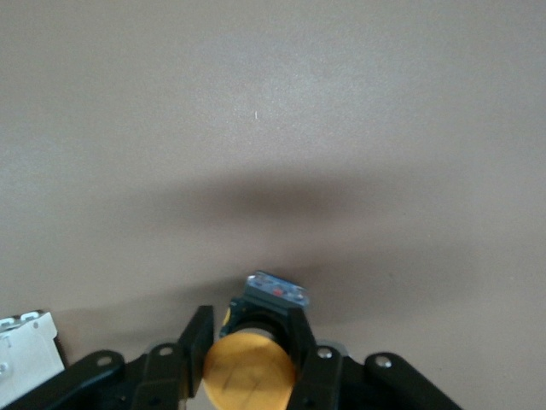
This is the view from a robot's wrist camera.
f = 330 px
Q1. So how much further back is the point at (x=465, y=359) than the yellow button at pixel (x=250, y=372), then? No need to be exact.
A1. Depth difference is 80 millimetres.

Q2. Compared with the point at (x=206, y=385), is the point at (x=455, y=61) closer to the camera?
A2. No

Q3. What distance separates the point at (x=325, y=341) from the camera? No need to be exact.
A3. I'd estimate 206 millimetres.

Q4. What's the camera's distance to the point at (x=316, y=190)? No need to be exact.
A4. The depth is 194 millimetres.

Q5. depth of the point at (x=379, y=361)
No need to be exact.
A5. 109 millimetres, roughly.

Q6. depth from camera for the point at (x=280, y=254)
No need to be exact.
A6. It's about 202 millimetres away.

